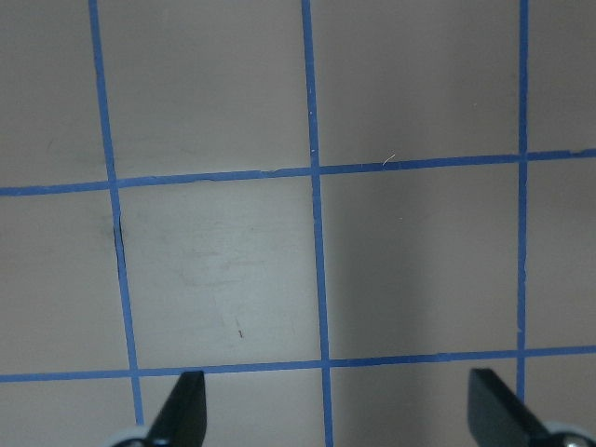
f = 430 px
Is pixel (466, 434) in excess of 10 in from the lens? Yes.
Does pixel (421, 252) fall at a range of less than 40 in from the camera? Yes.
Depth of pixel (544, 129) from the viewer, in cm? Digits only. 49.6
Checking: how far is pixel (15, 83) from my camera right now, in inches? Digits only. 19.6
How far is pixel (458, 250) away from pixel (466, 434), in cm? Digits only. 23.9
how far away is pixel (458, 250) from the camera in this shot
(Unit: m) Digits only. 0.515
